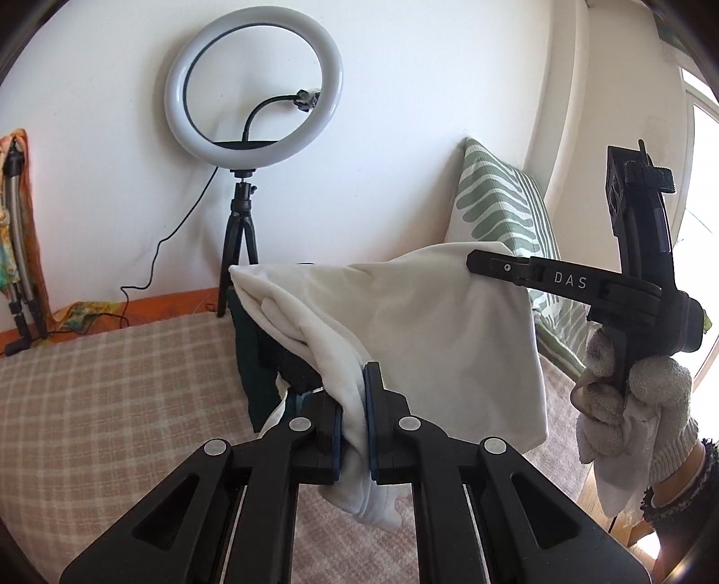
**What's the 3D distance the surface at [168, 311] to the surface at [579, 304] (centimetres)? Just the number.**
119.1

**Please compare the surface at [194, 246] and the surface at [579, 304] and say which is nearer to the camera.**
surface at [194, 246]

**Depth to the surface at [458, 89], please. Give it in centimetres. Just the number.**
50.8

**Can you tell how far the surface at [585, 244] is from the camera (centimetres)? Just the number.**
100.1

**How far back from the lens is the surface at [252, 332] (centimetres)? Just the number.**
30.1

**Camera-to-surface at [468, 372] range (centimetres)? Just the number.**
17.1

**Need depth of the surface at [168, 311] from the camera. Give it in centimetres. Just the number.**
37.2

